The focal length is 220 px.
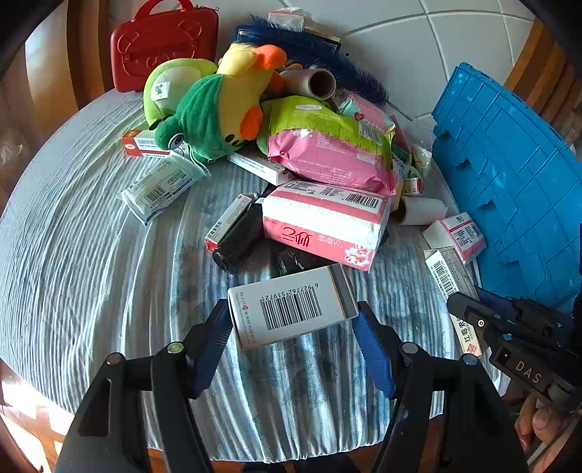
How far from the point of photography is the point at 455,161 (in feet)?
1.19

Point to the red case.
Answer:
(164, 44)

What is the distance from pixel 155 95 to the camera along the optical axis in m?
0.21

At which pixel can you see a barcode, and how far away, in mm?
[291, 306], 102 mm

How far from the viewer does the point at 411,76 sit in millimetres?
544

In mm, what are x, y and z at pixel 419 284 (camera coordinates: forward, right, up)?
(280, 186, -54)

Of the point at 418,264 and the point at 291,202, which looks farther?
the point at 418,264

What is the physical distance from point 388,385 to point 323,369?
156 mm

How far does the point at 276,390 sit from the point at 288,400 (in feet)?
0.05

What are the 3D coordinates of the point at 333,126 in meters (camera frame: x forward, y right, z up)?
(0.222, 0.048, 0.135)

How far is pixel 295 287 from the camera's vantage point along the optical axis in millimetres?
106

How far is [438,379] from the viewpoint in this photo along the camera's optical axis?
0.06 metres

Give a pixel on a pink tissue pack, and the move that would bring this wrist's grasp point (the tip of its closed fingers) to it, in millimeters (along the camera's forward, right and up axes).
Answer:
[324,222], offset (68, 30, 56)

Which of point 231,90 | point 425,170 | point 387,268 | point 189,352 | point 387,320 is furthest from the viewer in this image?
point 425,170

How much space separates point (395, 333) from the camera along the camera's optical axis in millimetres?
85

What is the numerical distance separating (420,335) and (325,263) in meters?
0.17

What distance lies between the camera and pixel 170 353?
7.0 centimetres

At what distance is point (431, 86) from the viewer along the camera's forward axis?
0.56 meters

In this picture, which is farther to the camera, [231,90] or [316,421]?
[231,90]

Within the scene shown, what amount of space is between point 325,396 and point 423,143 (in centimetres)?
69.1
